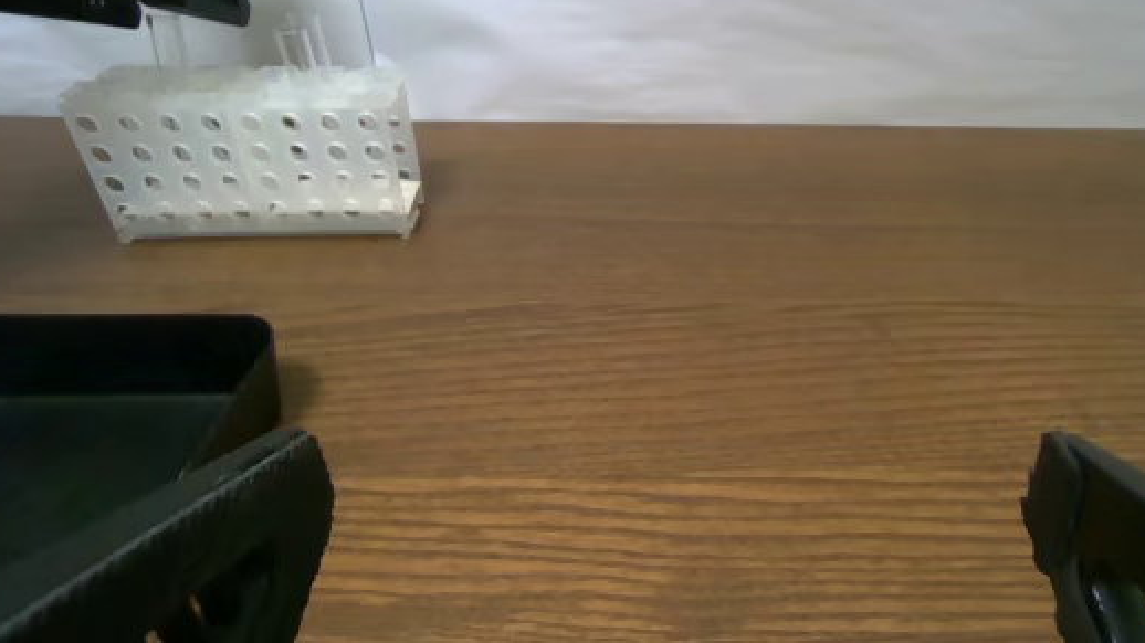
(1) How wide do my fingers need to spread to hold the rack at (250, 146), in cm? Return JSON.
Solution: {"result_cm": 10.1}
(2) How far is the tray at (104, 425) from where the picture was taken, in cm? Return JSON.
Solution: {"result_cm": 31.9}
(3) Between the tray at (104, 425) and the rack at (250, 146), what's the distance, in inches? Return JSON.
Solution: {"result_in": 6.6}
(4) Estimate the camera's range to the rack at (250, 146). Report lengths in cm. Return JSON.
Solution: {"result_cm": 41.5}
